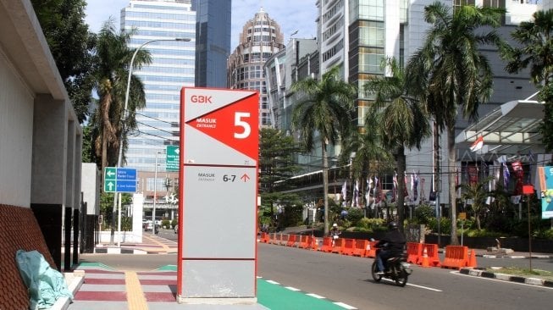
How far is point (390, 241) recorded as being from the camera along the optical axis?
1658 cm

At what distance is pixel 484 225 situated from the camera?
42.5m

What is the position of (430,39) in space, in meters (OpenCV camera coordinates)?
(8.40, -6.30, 33.75)

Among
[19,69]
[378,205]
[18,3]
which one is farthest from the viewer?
[378,205]

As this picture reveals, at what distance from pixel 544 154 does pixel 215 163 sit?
37.9 m

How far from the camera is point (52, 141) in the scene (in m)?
13.4

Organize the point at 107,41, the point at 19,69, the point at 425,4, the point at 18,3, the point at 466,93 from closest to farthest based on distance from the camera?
the point at 18,3
the point at 19,69
the point at 466,93
the point at 107,41
the point at 425,4

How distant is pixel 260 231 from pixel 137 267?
4718 centimetres

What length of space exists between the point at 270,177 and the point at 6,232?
66131 millimetres

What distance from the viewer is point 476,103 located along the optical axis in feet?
109

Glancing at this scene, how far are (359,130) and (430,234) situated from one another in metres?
29.8

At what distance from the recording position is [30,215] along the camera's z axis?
12156 millimetres

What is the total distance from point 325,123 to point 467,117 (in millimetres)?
14255

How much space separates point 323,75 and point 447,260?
85.6 feet

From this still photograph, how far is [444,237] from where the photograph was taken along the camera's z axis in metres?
42.2

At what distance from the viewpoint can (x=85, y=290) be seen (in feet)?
40.8

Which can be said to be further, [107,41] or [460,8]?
[107,41]

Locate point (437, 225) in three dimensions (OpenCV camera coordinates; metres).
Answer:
(11.80, 5.18, 45.38)

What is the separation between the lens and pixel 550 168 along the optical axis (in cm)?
1989

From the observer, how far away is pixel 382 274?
1683 cm

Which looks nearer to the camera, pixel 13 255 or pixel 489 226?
pixel 13 255

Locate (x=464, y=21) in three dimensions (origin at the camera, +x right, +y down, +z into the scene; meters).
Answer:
(10.03, -7.12, 33.03)

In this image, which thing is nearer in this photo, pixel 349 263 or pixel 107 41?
pixel 349 263
